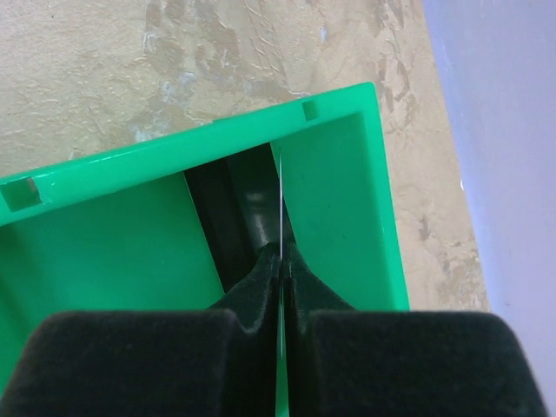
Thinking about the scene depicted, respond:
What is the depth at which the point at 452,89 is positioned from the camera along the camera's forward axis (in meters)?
0.292

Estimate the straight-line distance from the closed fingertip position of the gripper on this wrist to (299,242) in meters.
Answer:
0.064

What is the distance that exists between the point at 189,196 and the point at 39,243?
0.227 ft

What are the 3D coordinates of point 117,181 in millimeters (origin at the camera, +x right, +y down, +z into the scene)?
(-44, -9, 90)

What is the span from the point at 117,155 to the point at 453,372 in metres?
0.089

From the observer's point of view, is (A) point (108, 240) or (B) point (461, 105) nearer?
(A) point (108, 240)

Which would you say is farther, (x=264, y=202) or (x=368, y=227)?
(x=264, y=202)

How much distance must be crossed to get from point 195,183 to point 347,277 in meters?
0.095

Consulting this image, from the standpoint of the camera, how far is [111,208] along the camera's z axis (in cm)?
16.0

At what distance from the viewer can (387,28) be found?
0.812 ft

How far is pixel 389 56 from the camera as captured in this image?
0.826 ft

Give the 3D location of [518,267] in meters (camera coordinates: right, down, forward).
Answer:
(0.243, 0.056, 0.349)

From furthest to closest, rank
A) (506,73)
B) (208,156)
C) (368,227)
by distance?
(506,73)
(368,227)
(208,156)

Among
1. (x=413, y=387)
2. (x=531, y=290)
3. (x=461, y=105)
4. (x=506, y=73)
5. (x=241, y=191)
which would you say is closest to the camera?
(x=413, y=387)

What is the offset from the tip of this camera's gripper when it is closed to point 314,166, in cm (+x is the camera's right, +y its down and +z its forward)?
(1.6, -3.9, 2.1)

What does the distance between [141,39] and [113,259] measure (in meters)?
0.105

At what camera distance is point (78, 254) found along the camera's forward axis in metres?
0.154

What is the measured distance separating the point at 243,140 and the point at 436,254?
0.877 feet

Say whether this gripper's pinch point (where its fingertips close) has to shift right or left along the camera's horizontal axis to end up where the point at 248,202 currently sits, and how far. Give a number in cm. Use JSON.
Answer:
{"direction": "left", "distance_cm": 1.9}

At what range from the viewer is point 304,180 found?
0.182 m

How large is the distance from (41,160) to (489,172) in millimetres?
339

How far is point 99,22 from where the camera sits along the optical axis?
0.149 m

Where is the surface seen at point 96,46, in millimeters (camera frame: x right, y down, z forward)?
(-83, -74, 149)

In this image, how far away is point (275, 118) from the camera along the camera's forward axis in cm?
11.4

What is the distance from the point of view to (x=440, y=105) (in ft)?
0.962

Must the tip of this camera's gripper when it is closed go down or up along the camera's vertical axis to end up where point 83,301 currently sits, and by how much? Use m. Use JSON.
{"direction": "down", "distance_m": 0.025}

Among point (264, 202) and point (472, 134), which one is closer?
point (264, 202)
